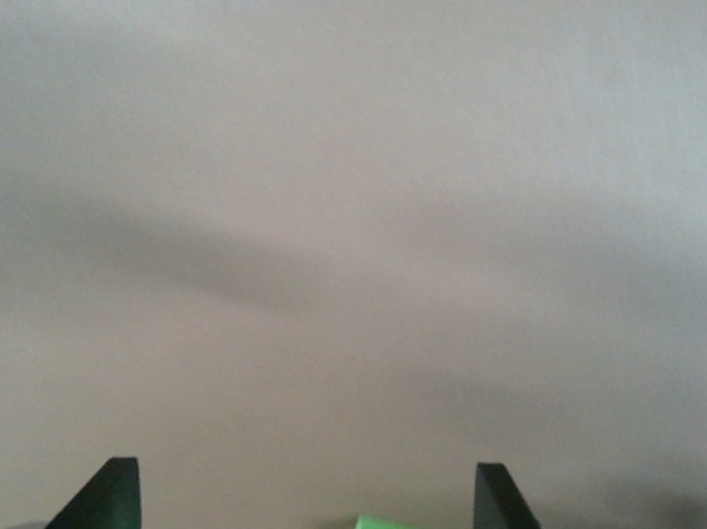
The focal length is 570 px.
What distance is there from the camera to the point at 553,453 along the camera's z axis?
33.7 centimetres

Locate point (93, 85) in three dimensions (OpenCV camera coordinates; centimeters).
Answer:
(-12.7, -8.7, 27.7)

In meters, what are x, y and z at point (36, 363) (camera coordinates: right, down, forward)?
(-0.182, 0.057, 0.320)

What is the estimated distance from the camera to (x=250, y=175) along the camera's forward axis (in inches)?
11.39

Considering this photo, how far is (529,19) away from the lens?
268 mm

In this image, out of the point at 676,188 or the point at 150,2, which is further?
the point at 676,188

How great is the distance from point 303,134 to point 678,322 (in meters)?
0.226

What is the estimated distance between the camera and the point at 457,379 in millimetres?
323

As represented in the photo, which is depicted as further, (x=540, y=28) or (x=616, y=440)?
(x=616, y=440)

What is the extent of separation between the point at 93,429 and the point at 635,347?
1.038 feet

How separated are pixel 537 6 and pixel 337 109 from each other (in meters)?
0.104

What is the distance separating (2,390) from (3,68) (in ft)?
0.590

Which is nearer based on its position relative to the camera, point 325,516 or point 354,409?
point 354,409

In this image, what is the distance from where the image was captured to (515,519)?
0.395 ft

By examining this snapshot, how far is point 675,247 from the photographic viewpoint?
0.984 feet

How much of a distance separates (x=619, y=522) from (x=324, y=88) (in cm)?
31.4

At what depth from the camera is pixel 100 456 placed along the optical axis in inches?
13.31

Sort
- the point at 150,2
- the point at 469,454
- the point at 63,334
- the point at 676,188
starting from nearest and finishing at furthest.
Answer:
the point at 150,2 → the point at 676,188 → the point at 63,334 → the point at 469,454

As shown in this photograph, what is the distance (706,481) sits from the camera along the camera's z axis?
34.2cm

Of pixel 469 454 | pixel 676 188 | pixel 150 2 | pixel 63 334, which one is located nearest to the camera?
pixel 150 2

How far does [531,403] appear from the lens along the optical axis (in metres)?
0.327

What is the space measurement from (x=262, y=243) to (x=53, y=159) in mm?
113

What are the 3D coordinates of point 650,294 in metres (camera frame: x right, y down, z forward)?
(0.160, 0.016, 0.308)
